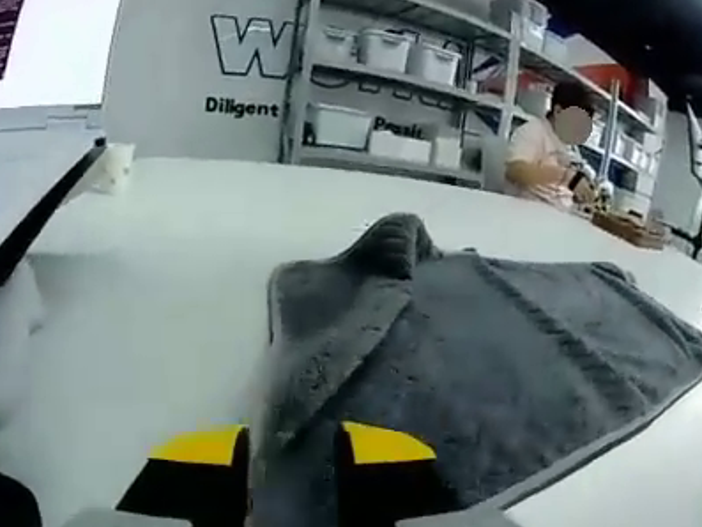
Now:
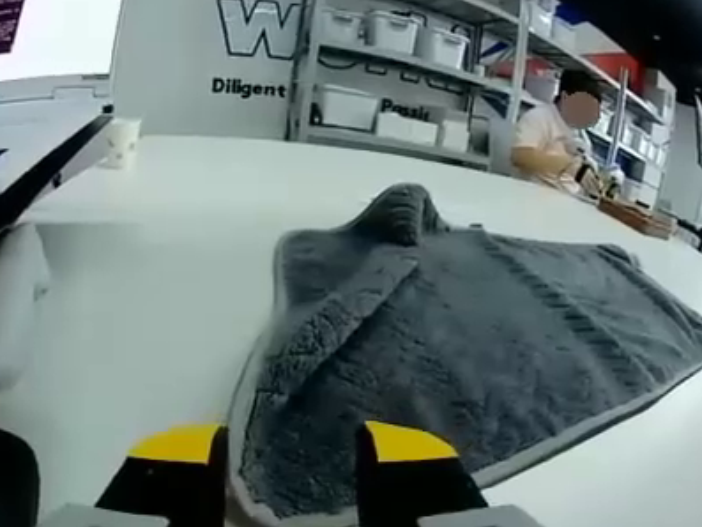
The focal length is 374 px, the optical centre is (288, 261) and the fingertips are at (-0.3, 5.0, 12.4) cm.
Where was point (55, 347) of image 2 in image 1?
[51, 385]
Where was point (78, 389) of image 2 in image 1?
[75, 430]
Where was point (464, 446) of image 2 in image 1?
[456, 478]
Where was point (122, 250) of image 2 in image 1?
[116, 282]
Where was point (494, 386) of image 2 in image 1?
[487, 419]
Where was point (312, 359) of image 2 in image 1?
[310, 399]
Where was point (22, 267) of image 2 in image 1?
[16, 303]
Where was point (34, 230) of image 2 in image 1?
[27, 263]
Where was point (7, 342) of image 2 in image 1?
[4, 380]
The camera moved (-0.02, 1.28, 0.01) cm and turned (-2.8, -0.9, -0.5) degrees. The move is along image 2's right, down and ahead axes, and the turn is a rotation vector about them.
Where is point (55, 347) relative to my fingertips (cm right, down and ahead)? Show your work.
Same point in image 1: (51, 385)
Lens distortion: too large to triangulate
Depth by eye ≈ 18.4 cm
Right of the camera ≈ -13.6 cm
Down from the camera ≈ 5.1 cm
Offset = (right, down, depth) − fingertips = (-13.6, 5.1, 18.4) − (-0.3, 5.0, 12.4) = (-13.3, 0.1, 6.0) cm
Between the fingers? no
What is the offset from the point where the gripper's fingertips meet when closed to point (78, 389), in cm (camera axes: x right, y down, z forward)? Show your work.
Same point in image 1: (75, 430)
Lens distortion: too large to triangulate
Depth by eye ≈ 16.0 cm
Right of the camera ≈ -10.7 cm
Down from the camera ≈ 6.5 cm
Offset = (right, down, depth) − fingertips = (-10.7, 6.5, 16.0) − (-0.3, 5.0, 12.4) = (-10.4, 1.5, 3.6) cm
Between the fingers? no
